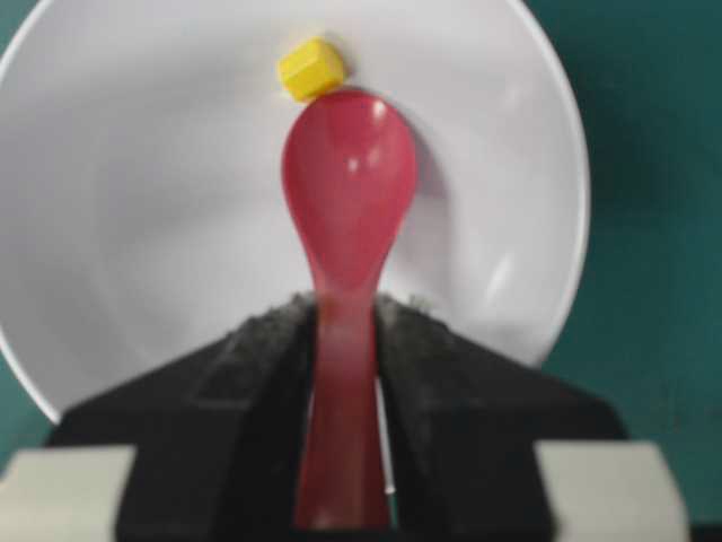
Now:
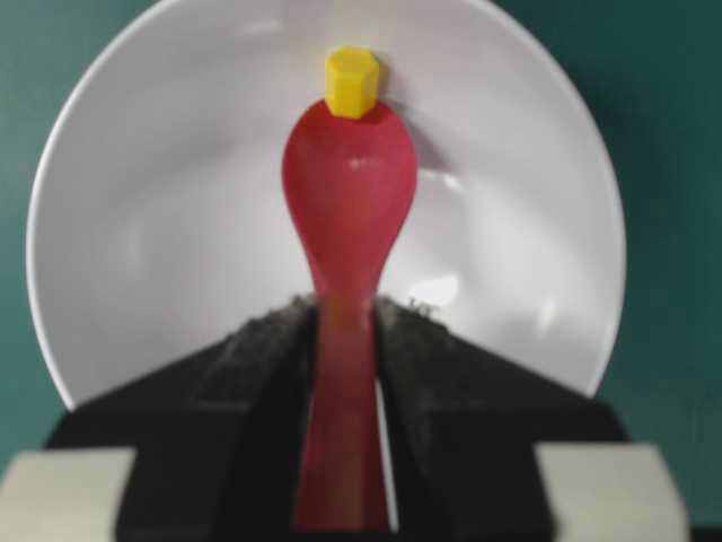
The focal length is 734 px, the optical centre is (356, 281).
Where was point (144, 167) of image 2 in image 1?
[103, 109]
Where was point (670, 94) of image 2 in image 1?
[639, 67]
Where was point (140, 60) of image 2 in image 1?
out of view
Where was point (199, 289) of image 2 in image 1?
[157, 248]
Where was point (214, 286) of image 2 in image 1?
[174, 247]
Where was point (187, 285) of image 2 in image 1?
[145, 242]
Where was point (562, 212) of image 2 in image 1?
[528, 157]
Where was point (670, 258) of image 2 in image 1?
[643, 231]
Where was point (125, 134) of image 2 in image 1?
[84, 71]
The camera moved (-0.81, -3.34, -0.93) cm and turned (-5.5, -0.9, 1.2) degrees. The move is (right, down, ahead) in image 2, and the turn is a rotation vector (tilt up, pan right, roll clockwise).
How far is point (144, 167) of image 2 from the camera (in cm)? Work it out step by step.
In image 1: (103, 109)
Lens distortion: small
With the camera's turn undone = (103, 109) rotated by (5.5, 0.9, -1.2) degrees = (105, 39)
Parallax in y = 39 − 167 = -128 px
Pixels from centre = 39 − 281 = -242 px
Depth = (focal length × move down − pixels from centre × move ahead) / parallax = (734 × (-3.34) − (-242) × (-0.93)) / (-128) = (-2451.56 − 225.06) / (-128) = -2676.62 / (-128) = 20.9 cm
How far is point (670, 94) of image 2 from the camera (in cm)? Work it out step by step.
In image 1: (639, 67)
Lens distortion: small
With the camera's turn undone = (639, 67) rotated by (5.5, 0.9, -1.2) degrees = (657, -20)
Parallax in y = -20 − 94 = -114 px
Pixels from centre = -20 − 281 = -301 px
Depth = (focal length × move down − pixels from centre × move ahead) / parallax = (734 × (-3.34) − (-301) × (-0.93)) / (-114) = (-2451.56 − 279.93) / (-114) = -2731.49 / (-114) = 24.0 cm
